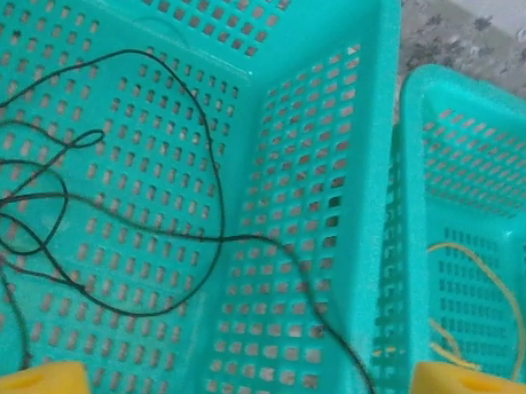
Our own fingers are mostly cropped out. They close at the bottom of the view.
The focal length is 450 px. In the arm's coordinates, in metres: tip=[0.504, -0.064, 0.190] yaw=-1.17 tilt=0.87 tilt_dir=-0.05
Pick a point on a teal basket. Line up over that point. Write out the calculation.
Teal basket: at (232, 386)
Where the gripper would land: (105, 373)
Offset right in the image ≈ 0.058 m
Offset up in the image ≈ -0.006 m
Image right, in the arm's axes = (cos(yaw), sin(yaw)) = (cos(-1.17), sin(-1.17)) = (0.390, -0.921)
Image up, in the arm's axes = (-sin(yaw), cos(yaw)) = (0.921, 0.390)
Move = offset right * image right + offset up * image up = 0.058 * (0.390, -0.921) + (-0.006) * (0.921, 0.390) = (0.017, -0.056) m
New position = tip + move = (0.504, -0.064) + (0.017, -0.056) = (0.521, -0.120) m
Distance to move = sqrt(0.017^2 + (-0.056)^2) = 0.059 m
Already lined up (within 0.02 m)? 0.059 >= 0.02, so no
